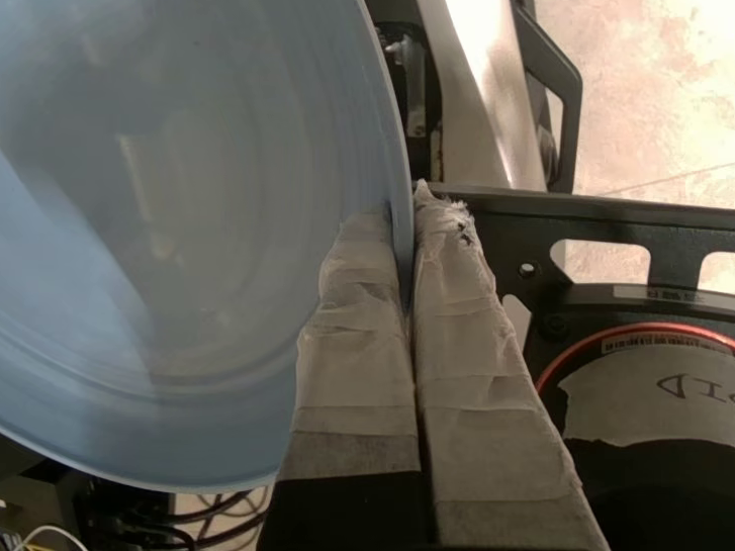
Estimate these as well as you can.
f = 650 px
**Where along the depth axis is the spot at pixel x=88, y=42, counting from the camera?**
Roughly 16.2 cm.

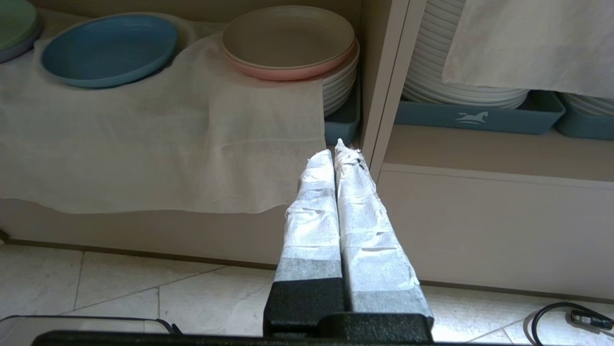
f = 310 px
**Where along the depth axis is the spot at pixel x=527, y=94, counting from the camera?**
Roughly 47.4 cm.

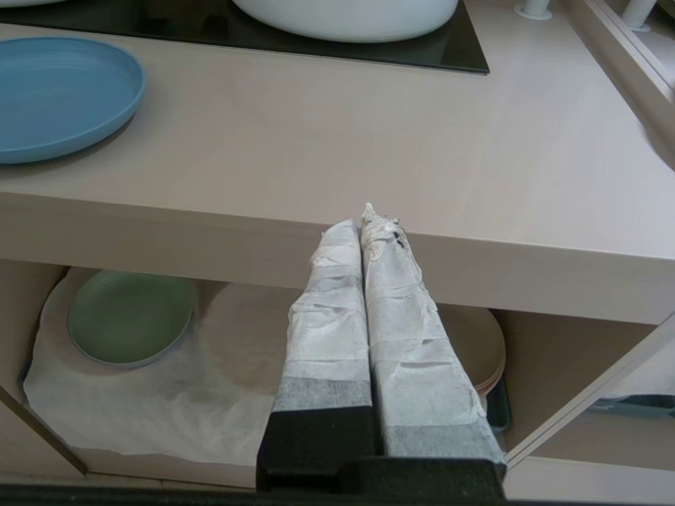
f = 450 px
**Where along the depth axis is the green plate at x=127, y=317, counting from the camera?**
Roughly 74.2 cm.

